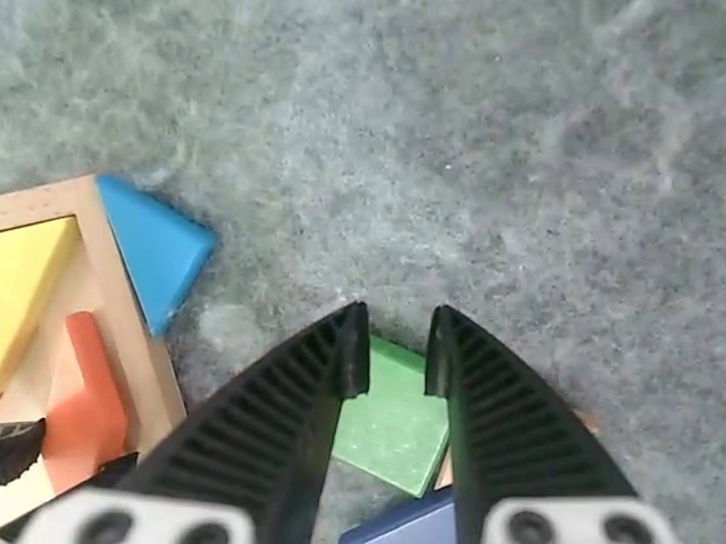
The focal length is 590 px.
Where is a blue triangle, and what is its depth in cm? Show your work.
Pixel: (155, 247)
Endpoints: (122, 259), (208, 227)
Apparent size = √((208 − 122)² + (259 − 227)²) = 92 px
True size ≈ 2.6 cm
Depth = focal length × true size / apparent size = 590 × 2.6 / 92 = 16.7 cm
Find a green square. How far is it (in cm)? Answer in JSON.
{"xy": [391, 426], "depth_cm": 16.5}
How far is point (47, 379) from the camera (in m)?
0.188
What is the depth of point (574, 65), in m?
0.146
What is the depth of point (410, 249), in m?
0.163
